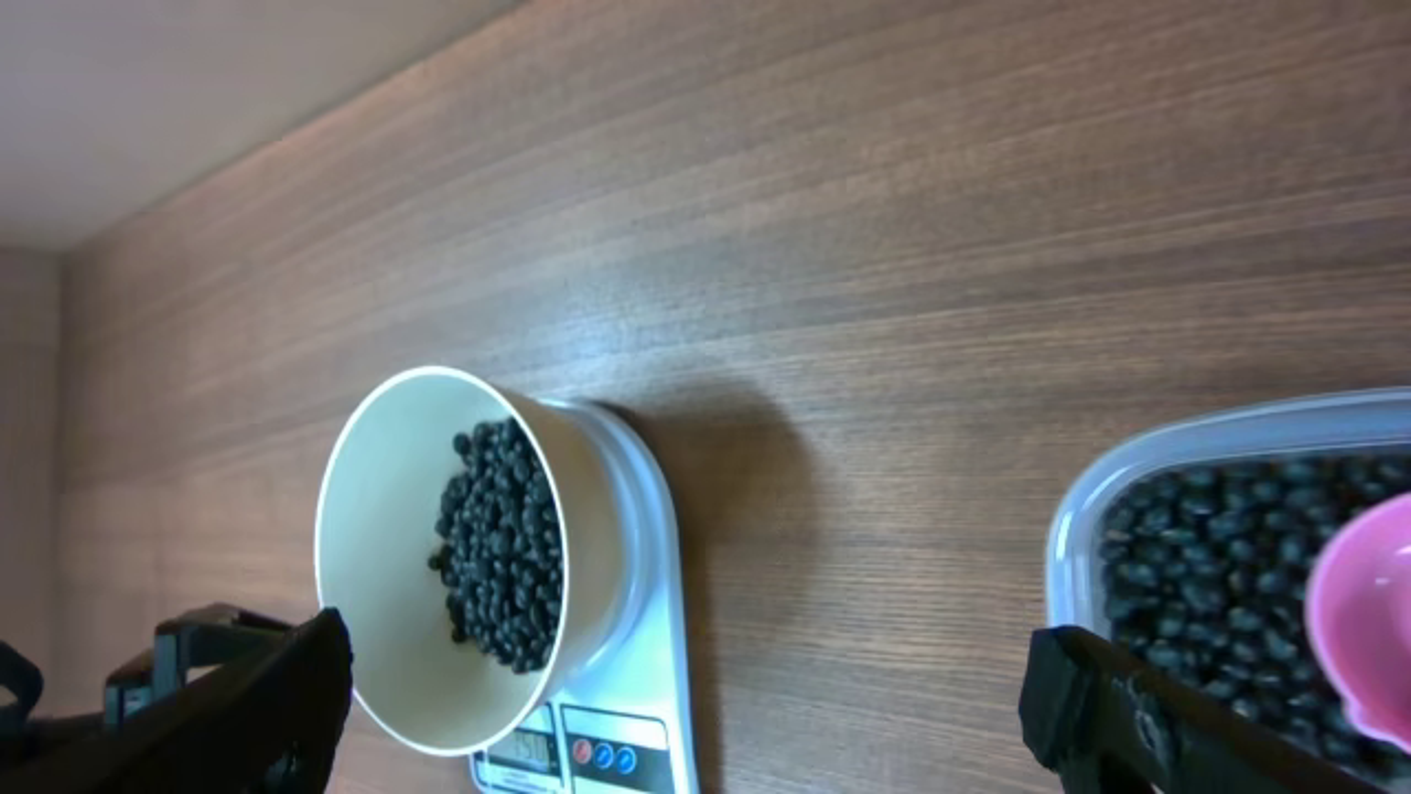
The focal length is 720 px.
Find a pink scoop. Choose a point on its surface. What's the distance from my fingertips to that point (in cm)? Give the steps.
Where the fingertips would meet: at (696, 658), depth ≈ 9.5 cm
Pink scoop: at (1359, 583), depth ≈ 19.2 cm
Forward = object depth - fingertip depth = 19.2 - 9.5 = 9.7 cm
Right of the fingertips ≈ 17.9 cm
Down from the fingertips ≈ 1.6 cm
Distance = √(forward² + right² + down²) = √(9.7² + 17.9² + 1.6²) = 20.4 cm
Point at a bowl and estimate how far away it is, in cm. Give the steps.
Location: (437, 693)
Edge pixels: (400, 373), (529, 711)
Span in pixels = √((529 - 400)² + (711 - 373)²) = 362 px
Physical span ≈ 16.4 cm
Distance = focal length · physical span / span in pixels = 720 · 16.4 / 362 = 32.6 cm
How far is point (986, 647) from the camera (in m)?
0.287
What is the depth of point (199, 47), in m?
0.471
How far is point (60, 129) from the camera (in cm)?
55.7
